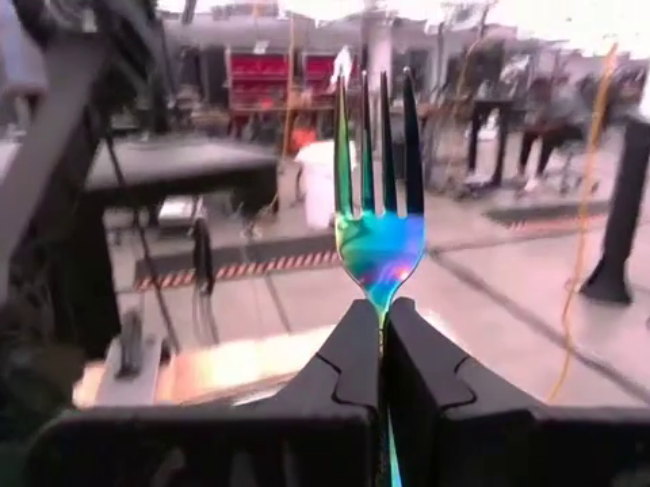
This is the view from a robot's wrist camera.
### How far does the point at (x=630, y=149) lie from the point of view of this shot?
208.2cm

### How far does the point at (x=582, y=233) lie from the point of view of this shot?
304.8cm

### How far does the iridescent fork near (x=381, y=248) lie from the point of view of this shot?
11.4cm

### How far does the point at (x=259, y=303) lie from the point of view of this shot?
235.8cm

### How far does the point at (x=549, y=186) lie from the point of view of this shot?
435.2cm

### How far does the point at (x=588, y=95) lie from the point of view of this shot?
407.5cm

